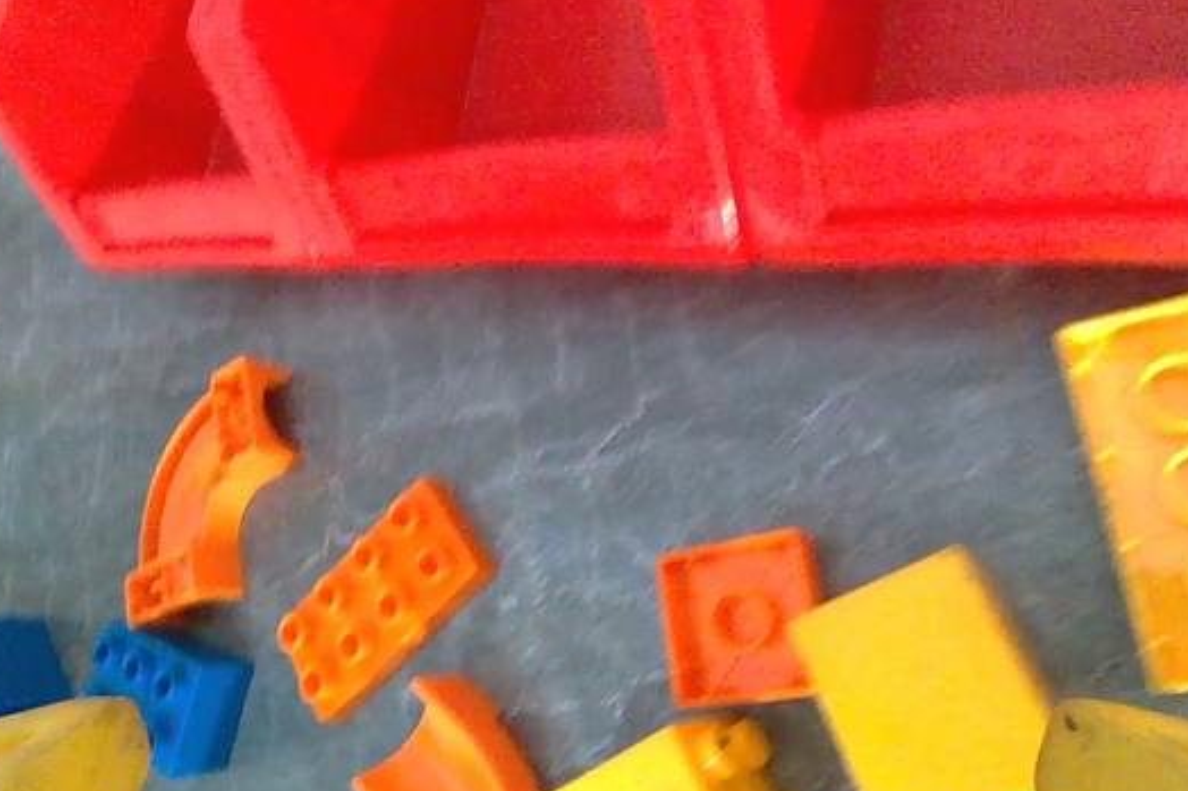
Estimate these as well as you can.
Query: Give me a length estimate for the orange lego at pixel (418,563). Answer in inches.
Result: In the real world, the longest dimension of the orange lego at pixel (418,563) is about 2.5 inches.
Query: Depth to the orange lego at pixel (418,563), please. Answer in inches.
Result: In this image, the depth of the orange lego at pixel (418,563) is roughly 8.8 inches.
